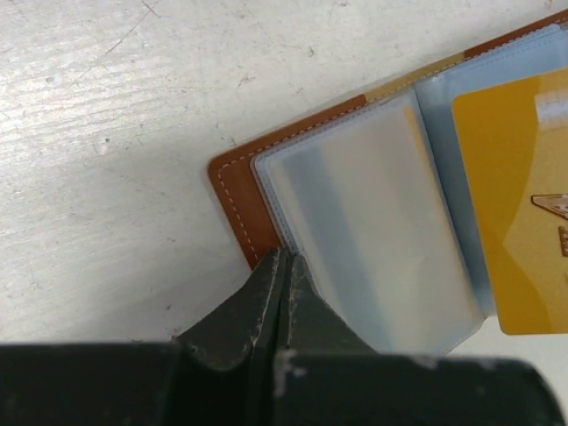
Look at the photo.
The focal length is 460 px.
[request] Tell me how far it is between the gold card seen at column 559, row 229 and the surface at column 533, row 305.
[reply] I get 1.1 inches.
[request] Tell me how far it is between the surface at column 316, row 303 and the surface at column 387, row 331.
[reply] I get 2.8 inches.
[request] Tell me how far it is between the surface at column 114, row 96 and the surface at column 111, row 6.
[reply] I get 1.0 inches.
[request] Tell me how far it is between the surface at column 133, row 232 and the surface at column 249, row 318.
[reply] I get 2.5 inches.
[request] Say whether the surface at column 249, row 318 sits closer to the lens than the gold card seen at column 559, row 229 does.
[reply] Yes
